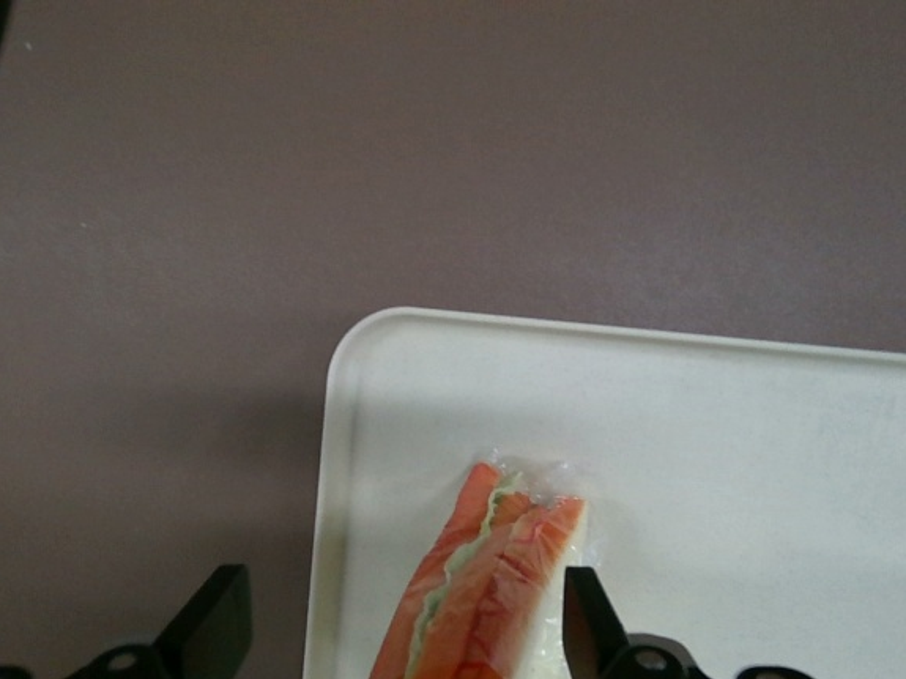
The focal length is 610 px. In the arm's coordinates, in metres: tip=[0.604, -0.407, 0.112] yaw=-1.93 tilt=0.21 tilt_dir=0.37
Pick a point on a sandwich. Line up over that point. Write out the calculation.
Sandwich: at (481, 615)
Spot straight below the gripper: (454, 512)
Gap right in the image ≈ 0.015 m
Gap up in the image ≈ -0.020 m
Image right, in the arm's axes = (cos(yaw), sin(yaw)) = (cos(-1.93), sin(-1.93)) = (-0.352, -0.936)
Image up, in the arm's axes = (-sin(yaw), cos(yaw)) = (0.936, -0.352)
Move = gap right × image right + gap up × image up = 0.015 × (-0.352, -0.936) + (-0.020) × (0.936, -0.352) = (-0.024, -0.007) m
New position = tip + move = (0.604, -0.407) + (-0.024, -0.007) = (0.580, -0.414) m
Length of the move = √((-0.024)² + (-0.007)²) = 0.025 m
Already lined up (within 0.02 m)? 0.025 ≥ 0.02, so no
